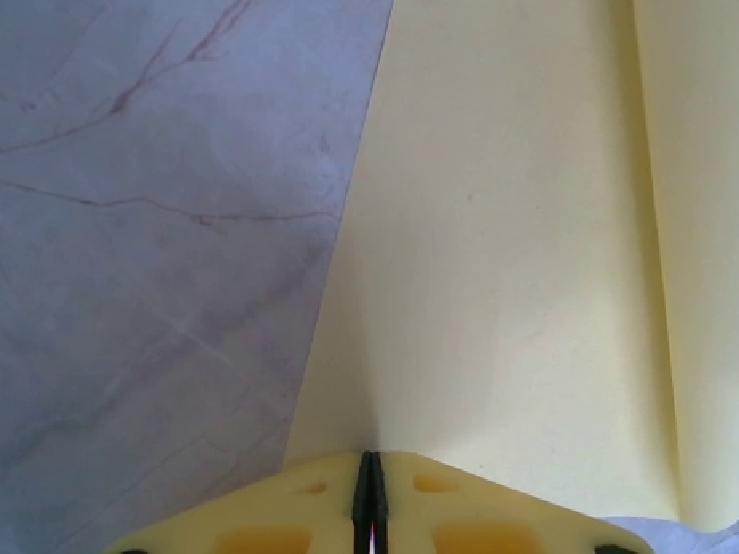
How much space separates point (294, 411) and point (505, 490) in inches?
1.10

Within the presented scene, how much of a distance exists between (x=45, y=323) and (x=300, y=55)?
0.037 meters

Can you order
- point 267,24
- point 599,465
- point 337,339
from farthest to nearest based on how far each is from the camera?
point 599,465
point 337,339
point 267,24

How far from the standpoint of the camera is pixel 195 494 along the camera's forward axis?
80mm

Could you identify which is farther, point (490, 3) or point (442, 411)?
point (442, 411)

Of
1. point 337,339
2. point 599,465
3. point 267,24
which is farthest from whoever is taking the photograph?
point 599,465

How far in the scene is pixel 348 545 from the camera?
65 mm

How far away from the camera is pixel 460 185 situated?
0.261ft

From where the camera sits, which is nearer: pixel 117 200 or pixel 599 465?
pixel 117 200

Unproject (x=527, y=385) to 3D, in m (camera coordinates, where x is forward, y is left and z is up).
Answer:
(0.104, -0.026, -0.018)

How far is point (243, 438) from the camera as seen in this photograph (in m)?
0.080

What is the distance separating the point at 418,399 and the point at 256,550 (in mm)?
32

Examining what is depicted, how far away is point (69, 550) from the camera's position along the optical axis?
7.5 cm

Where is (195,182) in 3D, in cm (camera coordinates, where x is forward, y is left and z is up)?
(6.3, 1.8, 1.0)

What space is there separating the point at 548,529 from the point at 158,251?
0.165 ft

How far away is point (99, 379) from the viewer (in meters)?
0.067

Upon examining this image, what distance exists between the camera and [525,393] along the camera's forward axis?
0.344ft

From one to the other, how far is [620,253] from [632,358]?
0.025 metres

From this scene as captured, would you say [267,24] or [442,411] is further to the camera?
[442,411]

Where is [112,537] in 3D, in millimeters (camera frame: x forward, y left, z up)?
(77, 31, -32)

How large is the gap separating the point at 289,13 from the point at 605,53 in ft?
0.146

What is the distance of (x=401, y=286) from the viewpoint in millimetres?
82

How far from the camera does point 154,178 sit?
0.061 m
